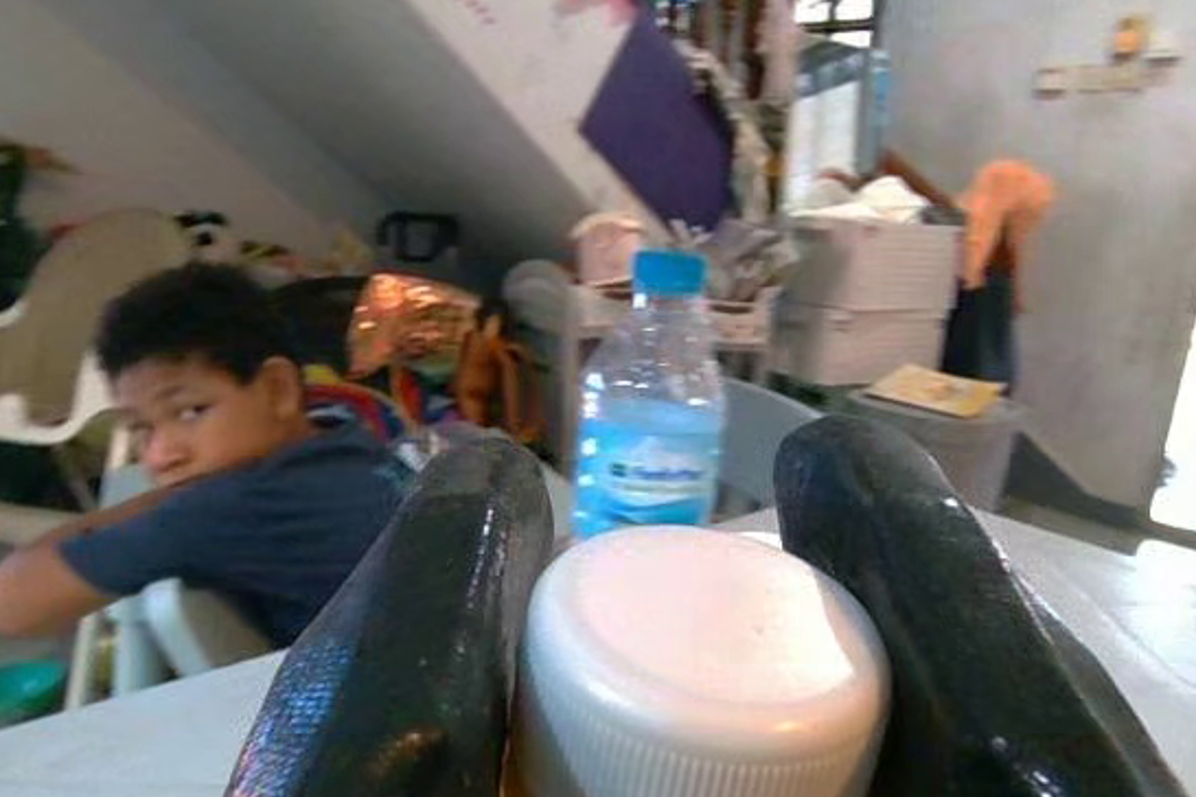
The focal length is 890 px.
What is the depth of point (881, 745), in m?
0.07
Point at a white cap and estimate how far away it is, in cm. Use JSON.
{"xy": [697, 714], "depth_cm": 5.9}
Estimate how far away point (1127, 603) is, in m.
0.58
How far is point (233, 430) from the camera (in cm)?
84.6
